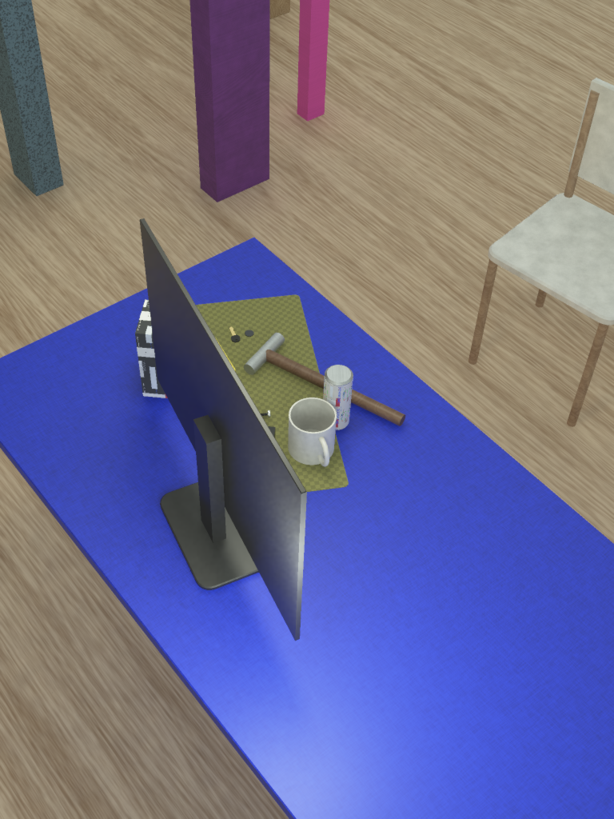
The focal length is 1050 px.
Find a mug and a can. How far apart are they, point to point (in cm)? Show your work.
Mug: at (312, 421), depth: about 199.0 cm
Can: at (339, 393), depth: about 192.9 cm
Difference in the image plane: about 7.2 cm
Depth difference = 199.0 - 192.9 = 6.1 cm
Total distance = sqrt(difference in the image plane^2 + depth difference^2) = sqrt(7.2^2 + 6.1^2) = 9.4 cm
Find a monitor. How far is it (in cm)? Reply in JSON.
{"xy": [223, 455], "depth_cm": 165.5}
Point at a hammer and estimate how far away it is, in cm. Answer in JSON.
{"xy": [314, 377], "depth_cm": 207.2}
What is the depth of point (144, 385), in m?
2.03
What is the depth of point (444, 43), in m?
4.73
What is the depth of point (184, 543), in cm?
181.8
